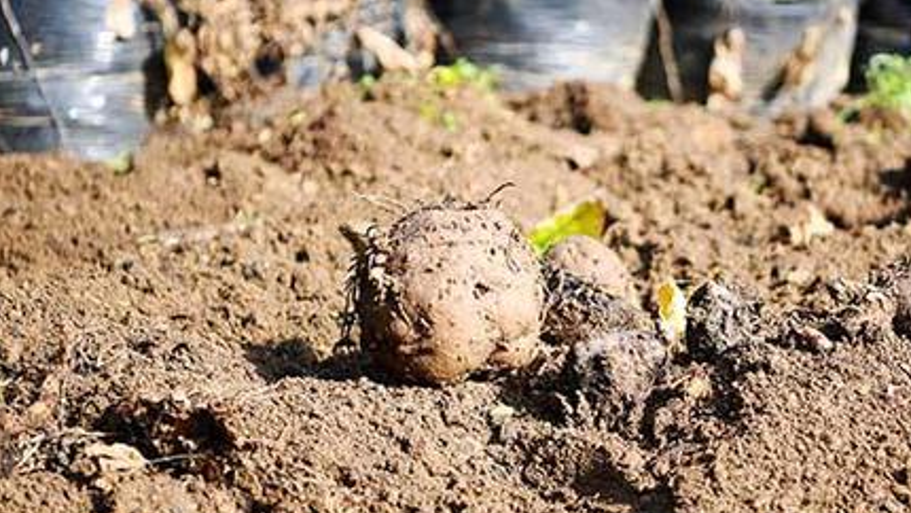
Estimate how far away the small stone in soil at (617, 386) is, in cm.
404.3
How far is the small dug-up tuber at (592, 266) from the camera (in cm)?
466.0
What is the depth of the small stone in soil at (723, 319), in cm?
431.2
